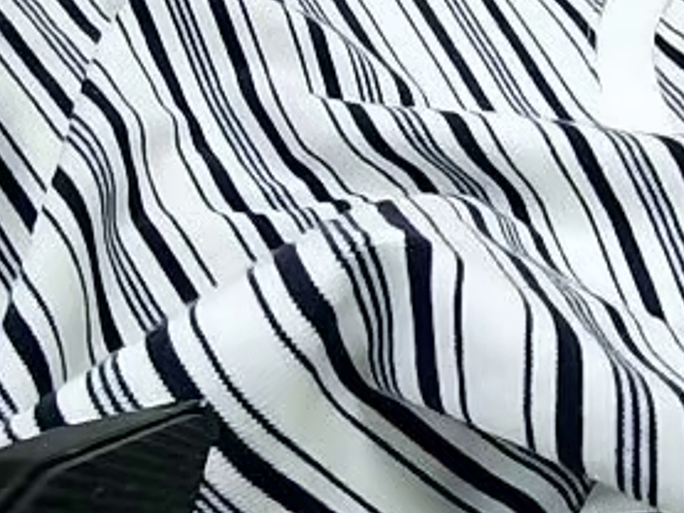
Q1. Depth to pixel <95, 82>, please. No need to be exact.
A1. 22 cm.

Q2. Tell me the distance between pixel <95, 82> and pixel <262, 437>. No need to be exact.
A2. 12 cm.

Q3. What distance is pixel <342, 250> from the camera at? No need to be exact.
A3. 13 cm.

Q4. Could you check which is nearer to the camera, pixel <55, 484> or pixel <262, 437>?
A4. Pixel <55, 484>.

Q5. Please tell me the depth of pixel <369, 331> as seen from the camera. No need to be exact.
A5. 13 cm.

